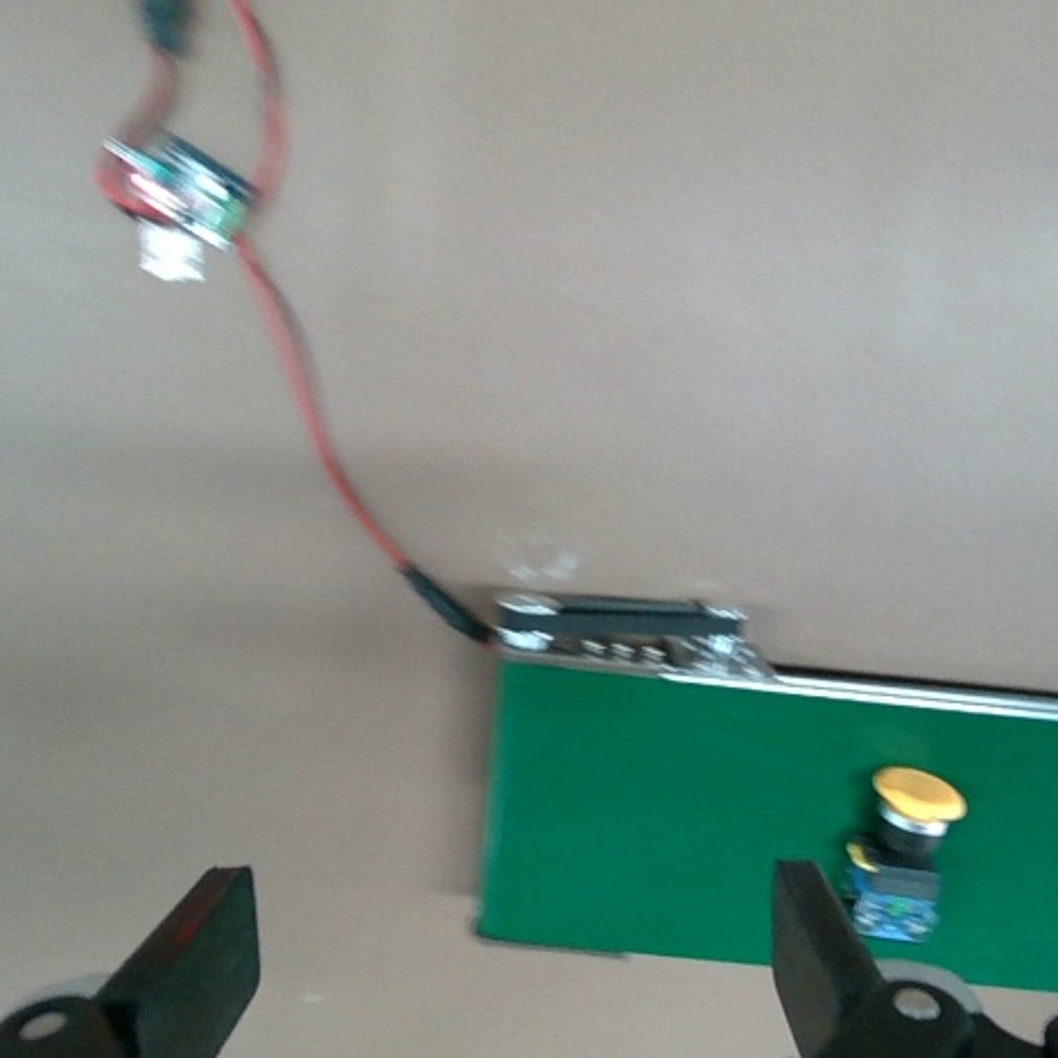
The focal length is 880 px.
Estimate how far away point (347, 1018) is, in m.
0.534
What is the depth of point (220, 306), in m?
0.450
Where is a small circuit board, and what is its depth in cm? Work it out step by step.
Pixel: (177, 179)
Edges: (114, 140), (241, 222)
Apparent size = √((241 − 114)² + (222 − 140)²) = 151 px
Physical size ≈ 7.7 cm
Depth = focal length × physical size ÷ apparent size = 880 × 7.7 ÷ 151 = 44.9 cm
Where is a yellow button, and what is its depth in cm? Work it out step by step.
Pixel: (916, 796)
Edges: (875, 774), (962, 818)
Apparent size = √((962 − 875)² + (818 − 774)²) = 97 px
Physical size ≈ 4.4 cm
Depth = focal length × physical size ÷ apparent size = 880 × 4.4 ÷ 97 = 39.9 cm
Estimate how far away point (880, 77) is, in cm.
42.6
